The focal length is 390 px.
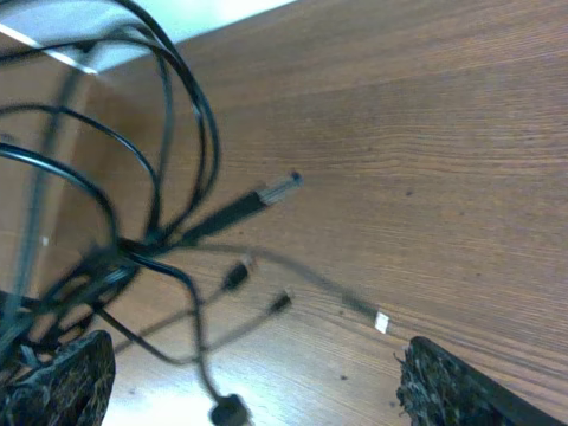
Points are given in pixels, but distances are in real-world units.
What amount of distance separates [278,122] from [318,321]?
0.259 meters

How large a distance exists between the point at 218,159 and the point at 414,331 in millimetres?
344

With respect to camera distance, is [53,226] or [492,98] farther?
[53,226]

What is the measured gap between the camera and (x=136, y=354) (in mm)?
591

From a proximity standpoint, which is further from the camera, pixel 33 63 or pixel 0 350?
pixel 33 63

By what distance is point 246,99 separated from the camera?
55.8 cm

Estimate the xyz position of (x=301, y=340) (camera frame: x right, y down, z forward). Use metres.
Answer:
(0.018, 0.139, 0.422)

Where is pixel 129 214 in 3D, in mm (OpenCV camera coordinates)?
(-283, 3, 688)

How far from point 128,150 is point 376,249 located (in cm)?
55.4

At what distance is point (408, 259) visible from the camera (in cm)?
37.1

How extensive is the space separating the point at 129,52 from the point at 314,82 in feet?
1.683

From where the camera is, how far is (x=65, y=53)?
0.857 metres

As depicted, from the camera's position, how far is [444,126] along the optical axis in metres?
0.377

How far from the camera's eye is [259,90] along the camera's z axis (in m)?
0.546

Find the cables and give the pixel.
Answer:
(143,247)

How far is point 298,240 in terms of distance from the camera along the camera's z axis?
451 millimetres

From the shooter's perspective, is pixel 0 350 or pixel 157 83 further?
pixel 157 83

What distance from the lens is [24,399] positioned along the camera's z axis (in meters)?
0.059
